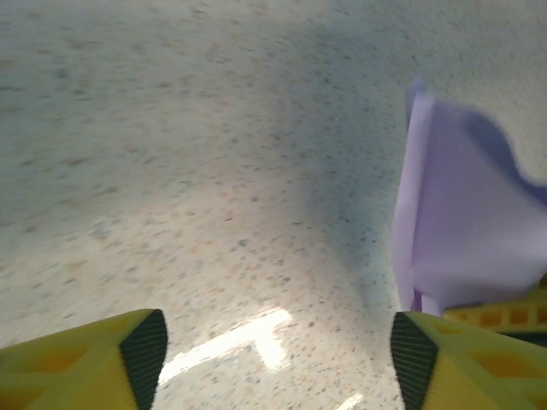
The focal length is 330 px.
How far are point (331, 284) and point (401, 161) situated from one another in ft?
0.38

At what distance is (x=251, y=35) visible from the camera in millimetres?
194

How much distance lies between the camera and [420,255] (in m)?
0.16

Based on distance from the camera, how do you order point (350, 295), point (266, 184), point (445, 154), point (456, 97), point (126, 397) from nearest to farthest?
1. point (126, 397)
2. point (445, 154)
3. point (266, 184)
4. point (350, 295)
5. point (456, 97)

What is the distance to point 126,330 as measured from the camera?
75mm

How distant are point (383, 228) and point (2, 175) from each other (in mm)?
230

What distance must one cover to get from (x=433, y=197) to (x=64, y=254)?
6.39 inches

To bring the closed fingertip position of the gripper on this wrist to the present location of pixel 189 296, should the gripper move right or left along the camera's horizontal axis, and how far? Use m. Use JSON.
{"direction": "left", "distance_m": 0.045}

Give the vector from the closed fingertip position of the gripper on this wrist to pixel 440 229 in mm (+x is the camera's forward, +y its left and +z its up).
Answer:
(57, -75, 23)

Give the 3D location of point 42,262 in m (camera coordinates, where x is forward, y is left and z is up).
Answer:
(0.140, 0.098, -0.025)

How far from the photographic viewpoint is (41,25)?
5.53 inches

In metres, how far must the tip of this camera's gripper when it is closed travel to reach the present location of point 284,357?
0.13

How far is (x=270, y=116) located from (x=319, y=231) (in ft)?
0.26

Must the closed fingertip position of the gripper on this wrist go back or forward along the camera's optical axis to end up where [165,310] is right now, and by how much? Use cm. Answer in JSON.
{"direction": "forward", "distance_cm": 7.3}

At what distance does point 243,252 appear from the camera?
190 mm

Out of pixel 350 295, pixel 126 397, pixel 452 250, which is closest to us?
pixel 126 397

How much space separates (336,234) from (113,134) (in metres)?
0.15

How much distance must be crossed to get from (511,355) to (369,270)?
180 millimetres

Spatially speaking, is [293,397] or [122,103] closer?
[122,103]

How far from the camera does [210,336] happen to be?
0.587ft

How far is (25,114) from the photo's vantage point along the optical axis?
137mm

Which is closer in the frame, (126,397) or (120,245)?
(126,397)

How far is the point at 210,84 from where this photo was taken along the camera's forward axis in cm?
18.1

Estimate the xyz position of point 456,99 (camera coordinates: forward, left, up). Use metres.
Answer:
(0.310, -0.172, 0.099)

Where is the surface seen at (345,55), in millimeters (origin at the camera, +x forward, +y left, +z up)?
(234, -51, 106)

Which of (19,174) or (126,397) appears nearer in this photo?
(126,397)

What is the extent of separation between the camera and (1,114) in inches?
5.24
